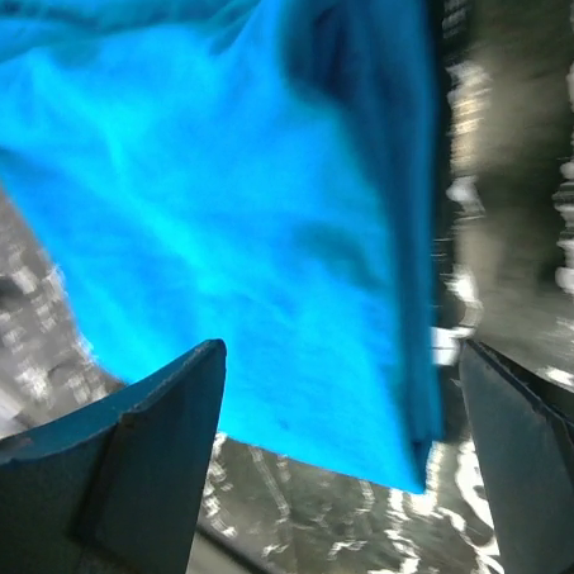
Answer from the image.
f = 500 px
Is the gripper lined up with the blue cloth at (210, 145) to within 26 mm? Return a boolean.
false
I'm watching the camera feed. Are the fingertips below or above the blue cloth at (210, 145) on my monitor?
below
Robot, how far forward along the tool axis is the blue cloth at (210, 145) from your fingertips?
0.062 m
